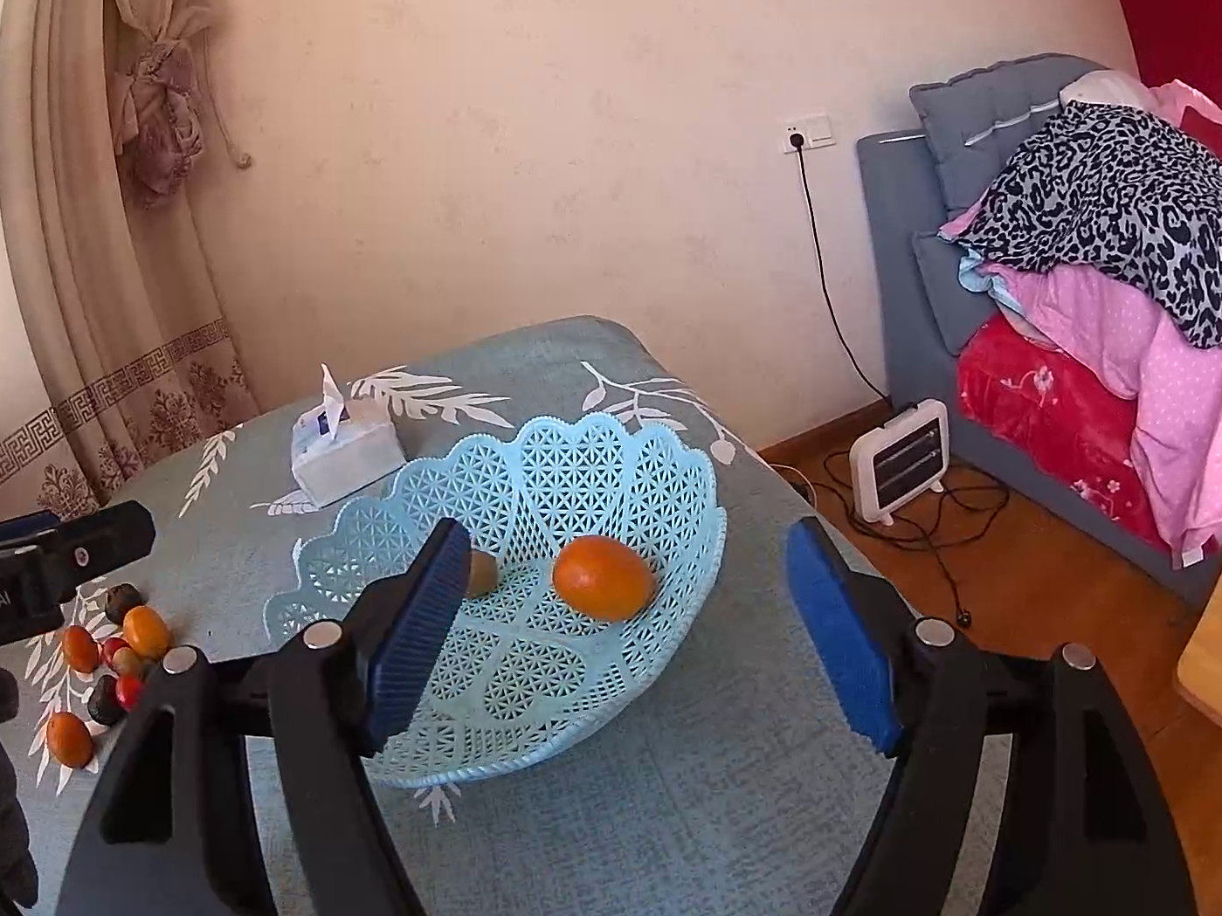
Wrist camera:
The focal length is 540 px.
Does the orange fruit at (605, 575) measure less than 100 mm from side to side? Yep.
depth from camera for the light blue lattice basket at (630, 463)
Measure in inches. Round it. About 10 in.
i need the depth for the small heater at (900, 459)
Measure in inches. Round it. About 46 in.
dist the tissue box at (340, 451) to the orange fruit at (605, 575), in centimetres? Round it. About 28 cm.
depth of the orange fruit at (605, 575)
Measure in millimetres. About 205 mm.
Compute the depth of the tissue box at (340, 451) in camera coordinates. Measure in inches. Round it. About 15 in.
